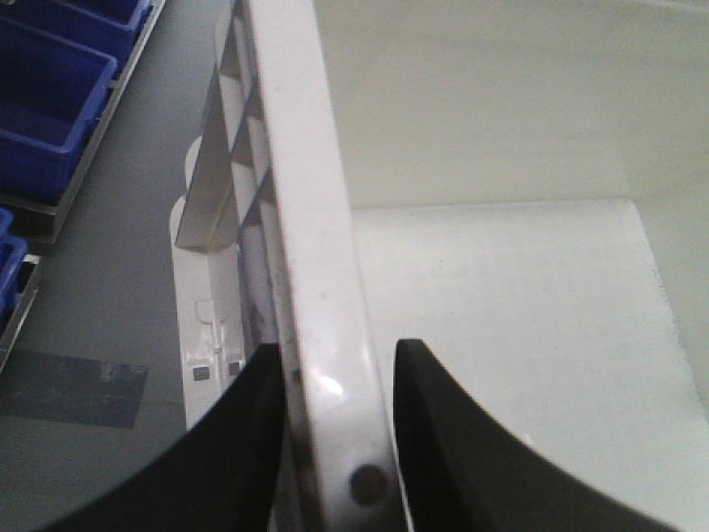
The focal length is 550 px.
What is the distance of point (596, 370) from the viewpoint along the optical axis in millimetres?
389

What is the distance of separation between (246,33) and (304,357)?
82 mm

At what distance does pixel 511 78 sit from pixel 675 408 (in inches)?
11.51

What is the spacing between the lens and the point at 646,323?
419mm

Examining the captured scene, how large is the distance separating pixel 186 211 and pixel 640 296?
0.34 m

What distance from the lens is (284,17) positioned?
0.13 m

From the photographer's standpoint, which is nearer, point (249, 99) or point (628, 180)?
point (249, 99)

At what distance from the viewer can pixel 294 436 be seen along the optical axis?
0.335 ft

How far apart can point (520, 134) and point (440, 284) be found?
0.364ft

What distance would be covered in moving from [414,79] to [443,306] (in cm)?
17.3

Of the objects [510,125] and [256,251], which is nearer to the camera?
[256,251]

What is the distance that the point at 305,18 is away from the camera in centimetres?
13.3

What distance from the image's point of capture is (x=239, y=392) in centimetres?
9.3

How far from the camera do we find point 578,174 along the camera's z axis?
1.271ft

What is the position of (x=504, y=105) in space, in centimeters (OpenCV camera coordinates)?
(8.0, -6.9, 27.6)

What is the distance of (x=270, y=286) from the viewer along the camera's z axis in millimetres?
126

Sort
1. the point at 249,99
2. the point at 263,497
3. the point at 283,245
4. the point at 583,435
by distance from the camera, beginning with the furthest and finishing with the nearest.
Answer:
1. the point at 583,435
2. the point at 249,99
3. the point at 283,245
4. the point at 263,497

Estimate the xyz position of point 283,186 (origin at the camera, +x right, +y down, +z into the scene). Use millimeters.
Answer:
(-13, -12, 115)

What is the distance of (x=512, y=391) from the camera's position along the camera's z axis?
0.36m

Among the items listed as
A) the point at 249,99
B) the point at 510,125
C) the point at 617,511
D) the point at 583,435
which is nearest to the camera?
the point at 617,511

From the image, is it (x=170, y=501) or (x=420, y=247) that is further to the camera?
(x=420, y=247)

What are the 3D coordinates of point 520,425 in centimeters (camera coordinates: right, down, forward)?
(11.3, 11.8, 35.5)

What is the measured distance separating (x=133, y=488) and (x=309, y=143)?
7.7cm
